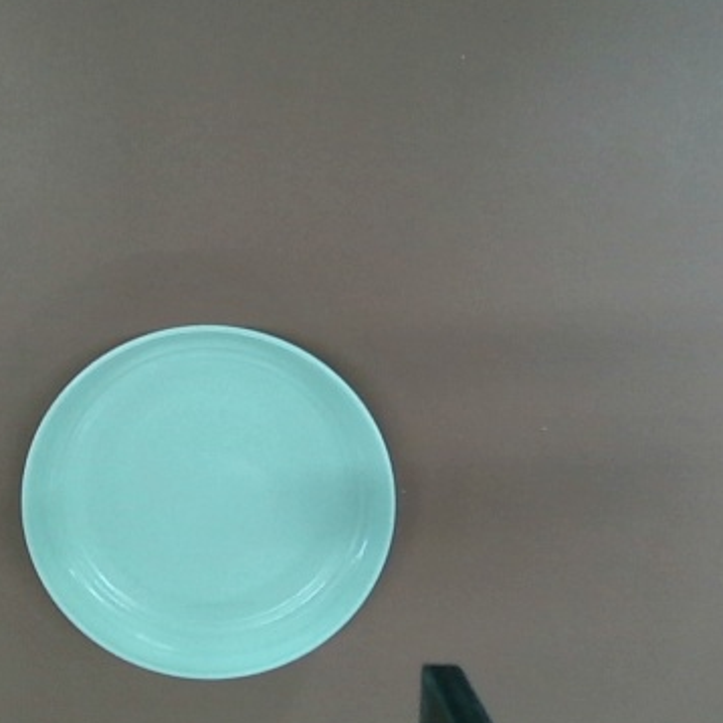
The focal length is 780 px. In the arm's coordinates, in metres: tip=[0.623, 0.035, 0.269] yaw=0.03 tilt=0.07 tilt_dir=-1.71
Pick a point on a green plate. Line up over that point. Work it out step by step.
Green plate: at (207, 499)
Where the gripper would land: (230, 416)
Offset right in the picture ≈ -0.013 m
Offset up in the picture ≈ -0.048 m
Picture right, in the arm's axes = (cos(yaw), sin(yaw)) = (cos(0.03), sin(0.03)) = (1.000, 0.030)
Picture up, in the arm's axes = (-sin(yaw), cos(yaw)) = (-0.030, 1.000)
Move = offset right · picture right + offset up · picture up = -0.013 · (1.000, 0.030) + (-0.048) · (-0.030, 1.000) = (-0.012, -0.048) m
Target = tip + move = (0.623, 0.035) + (-0.012, -0.048) = (0.611, -0.013) m
Length of the move = √((-0.012)² + (-0.048)²) = 0.049 m
Already lined up (within 0.02 m)? 0.049 ≥ 0.02, so no
